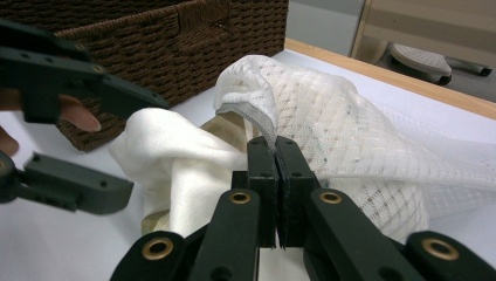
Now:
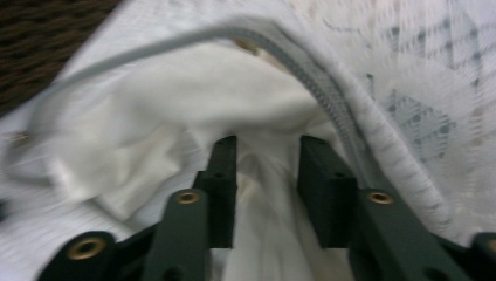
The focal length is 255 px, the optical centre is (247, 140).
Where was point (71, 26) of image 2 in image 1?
[155, 91]
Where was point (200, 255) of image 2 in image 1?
on the gripper
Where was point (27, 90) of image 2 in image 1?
[120, 130]
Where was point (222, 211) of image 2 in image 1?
on the gripper
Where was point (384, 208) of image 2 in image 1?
on the gripper
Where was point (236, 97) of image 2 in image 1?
hidden
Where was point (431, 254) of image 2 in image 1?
on the gripper
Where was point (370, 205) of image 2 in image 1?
on the gripper
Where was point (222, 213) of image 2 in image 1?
on the gripper
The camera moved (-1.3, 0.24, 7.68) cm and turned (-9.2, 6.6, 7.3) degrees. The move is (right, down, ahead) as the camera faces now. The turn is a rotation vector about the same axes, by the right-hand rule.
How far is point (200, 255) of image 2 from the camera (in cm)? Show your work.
Match in image 1: it moves with the camera, so can't triangulate
Depth ≈ 5.2 cm
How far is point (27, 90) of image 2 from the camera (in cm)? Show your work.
Match in image 1: (120, 130)
Lens distortion: small
Corrected for the turn = (120, 130) rotated by (9.2, -6.6, -7.3) degrees = (76, 106)
Parallax in x = 76 - 27 = 49 px
Pixels from centre = 76 - 247 = -171 px
Depth = (focal length * move right - pixels from centre * move ahead) / parallax = (255 * (-1.3) - (-171) * 7.68) / 49 = (-331.5 - (-1313.28)) / 49 = 981.78 / 49 = 20.0 cm
